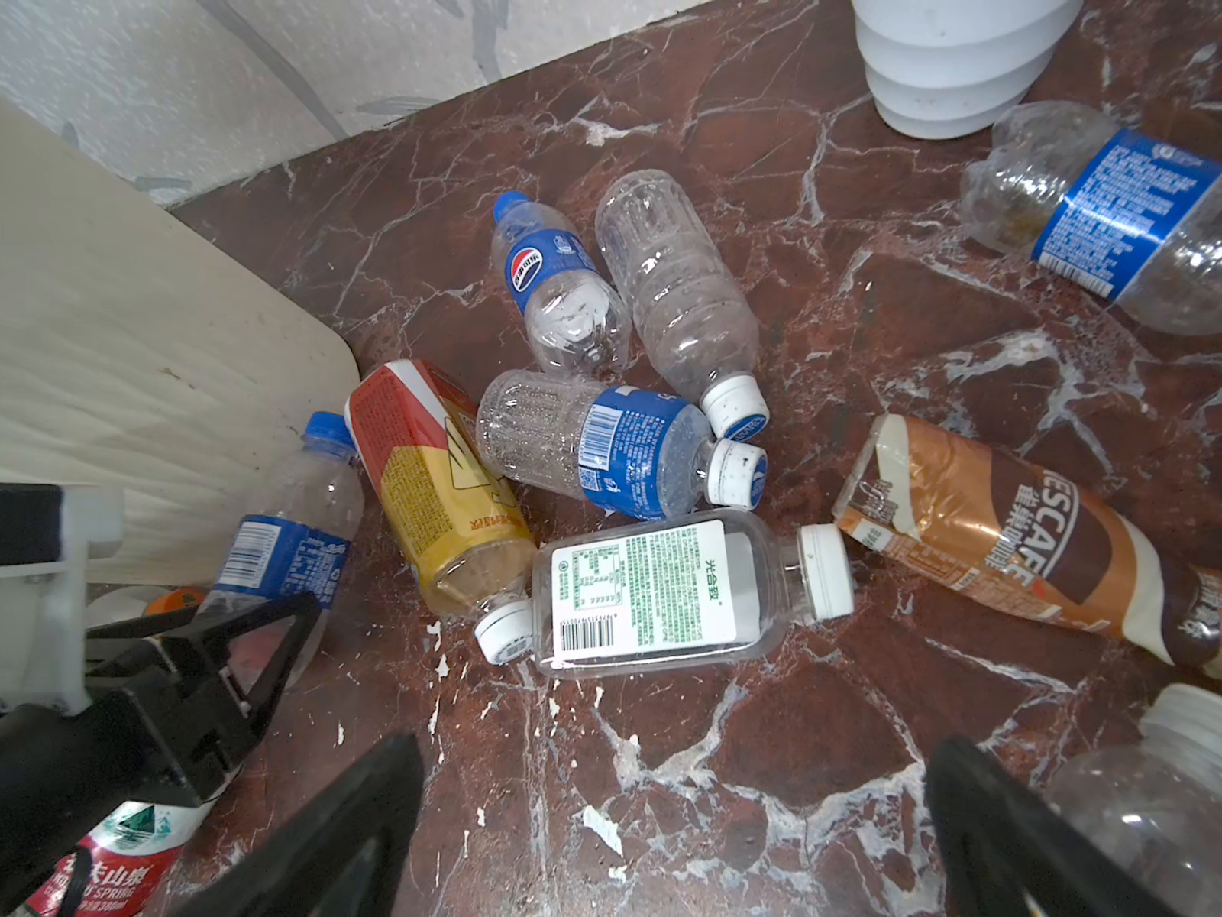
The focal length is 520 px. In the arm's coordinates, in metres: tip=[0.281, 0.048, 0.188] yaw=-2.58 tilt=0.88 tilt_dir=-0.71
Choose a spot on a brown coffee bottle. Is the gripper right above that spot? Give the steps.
Brown coffee bottle: at (1046, 547)
Going straight down, the gripper lands at: (785, 700)
Error right in the picture ≈ 0.107 m
Error up in the picture ≈ 0.052 m
Picture right, in the arm's axes = (cos(yaw), sin(yaw)) = (cos(-2.58), sin(-2.58)) = (-0.846, -0.533)
Picture up, in the arm's axes = (-sin(yaw), cos(yaw)) = (0.533, -0.846)
Move = error right × picture right + error up × picture up = 0.107 × (-0.846, -0.533) + 0.052 × (0.533, -0.846) = (-0.063, -0.101) m
Target = tip + move = (0.281, 0.048) + (-0.063, -0.101) = (0.218, -0.053) m
Length of the move = √((-0.063)² + (-0.101)²) = 0.119 m
Lined up (within 0.02 m)? 0.119 ≥ 0.02, so no
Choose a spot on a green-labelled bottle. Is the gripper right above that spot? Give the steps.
Green-labelled bottle: at (659, 591)
Going straight down, the gripper lands at: (785, 700)
Error right in the picture ≈ -0.051 m
Error up in the picture ≈ 0.047 m
Picture right, in the arm's axes = (cos(yaw), sin(yaw)) = (cos(-2.58), sin(-2.58)) = (-0.846, -0.533)
Picture up, in the arm's axes = (-sin(yaw), cos(yaw)) = (0.533, -0.846)
Move = error right × picture right + error up × picture up = -0.051 × (-0.846, -0.533) + 0.047 × (0.533, -0.846) = (0.068, -0.013) m
Target = tip + move = (0.281, 0.048) + (0.068, -0.013) = (0.349, 0.035) m
Length of the move = √(0.068² + (-0.013)²) = 0.069 m
Lined up (within 0.02 m)? 0.069 ≥ 0.02, so no
